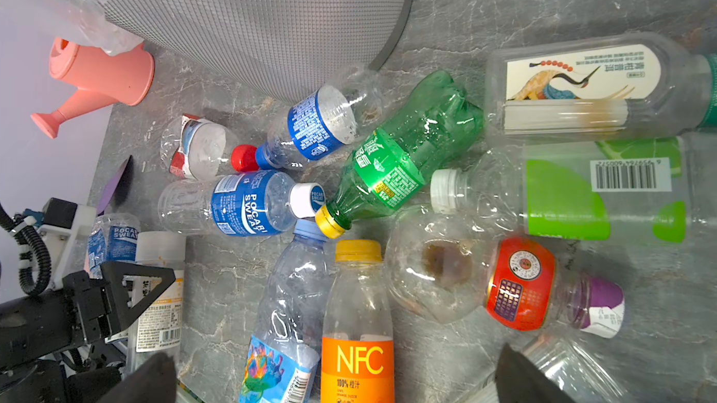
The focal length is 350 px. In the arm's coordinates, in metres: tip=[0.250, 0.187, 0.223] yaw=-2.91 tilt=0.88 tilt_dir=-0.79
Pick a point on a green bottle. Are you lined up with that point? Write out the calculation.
Green bottle: at (434, 128)
Spot straight below the gripper: (465, 310)
Gap right in the image ≈ -0.009 m
Gap up in the image ≈ 0.121 m
Image right, in the arm's axes = (cos(yaw), sin(yaw)) = (cos(-2.91), sin(-2.91)) = (-0.973, -0.230)
Image up, in the arm's axes = (-sin(yaw), cos(yaw)) = (0.230, -0.973)
Move = gap right × image right + gap up × image up = -0.009 × (-0.973, -0.230) + 0.121 × (0.230, -0.973) = (0.037, -0.116) m
Goal = tip + move = (0.250, 0.187) + (0.037, -0.116) = (0.287, 0.071) m
Length of the move = √(0.037² + (-0.116)²) = 0.122 m
Lined up (within 0.02 m)? 0.122 ≥ 0.02, so no
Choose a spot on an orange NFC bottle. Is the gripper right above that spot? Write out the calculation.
Orange NFC bottle: at (359, 362)
Spot straight below the gripper: (465, 310)
Gap right in the image ≈ -0.077 m
Gap up in the image ≈ -0.036 m
Image right, in the arm's axes = (cos(yaw), sin(yaw)) = (cos(-2.91), sin(-2.91)) = (-0.973, -0.230)
Image up, in the arm's axes = (-sin(yaw), cos(yaw)) = (0.230, -0.973)
Move = gap right × image right + gap up × image up = -0.077 × (-0.973, -0.230) + (-0.036) × (0.230, -0.973) = (0.067, 0.053) m
Goal = tip + move = (0.250, 0.187) + (0.067, 0.053) = (0.317, 0.240) m
Length of the move = √(0.067² + 0.053²) = 0.085 m
Lined up (within 0.02 m)? 0.085 ≥ 0.02, so no
